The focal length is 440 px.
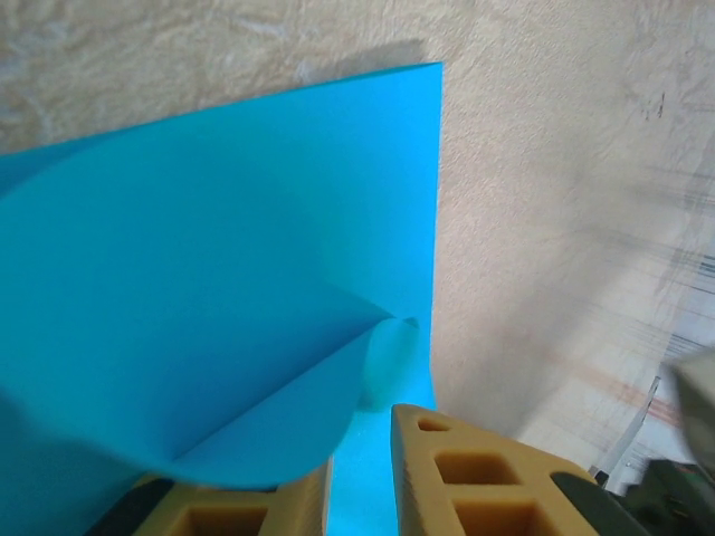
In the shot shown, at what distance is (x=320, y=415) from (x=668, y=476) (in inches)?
5.54

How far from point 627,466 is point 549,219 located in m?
0.708

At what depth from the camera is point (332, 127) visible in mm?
66

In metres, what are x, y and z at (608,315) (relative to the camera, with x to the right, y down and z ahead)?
(0.148, 0.029, 0.251)

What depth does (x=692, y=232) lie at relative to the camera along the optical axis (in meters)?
0.367

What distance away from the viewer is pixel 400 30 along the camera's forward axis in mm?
72

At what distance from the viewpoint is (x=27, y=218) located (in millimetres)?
43

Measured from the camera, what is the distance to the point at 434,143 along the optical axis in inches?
3.28

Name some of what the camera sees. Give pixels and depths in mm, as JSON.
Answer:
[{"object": "teal sheet", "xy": [225, 280], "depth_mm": 62}]

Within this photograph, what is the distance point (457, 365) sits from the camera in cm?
13.1

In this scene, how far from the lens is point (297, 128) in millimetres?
62

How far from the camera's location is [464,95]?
89 mm

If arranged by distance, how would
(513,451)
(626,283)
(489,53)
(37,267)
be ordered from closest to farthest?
(37,267) → (513,451) → (489,53) → (626,283)

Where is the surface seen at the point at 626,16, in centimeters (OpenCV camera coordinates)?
(8.3, -7.6, 13.1)

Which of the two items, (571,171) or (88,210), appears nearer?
(88,210)

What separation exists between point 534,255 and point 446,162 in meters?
0.067

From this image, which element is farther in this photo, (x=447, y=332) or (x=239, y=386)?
(x=447, y=332)

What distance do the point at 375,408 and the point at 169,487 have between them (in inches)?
1.95
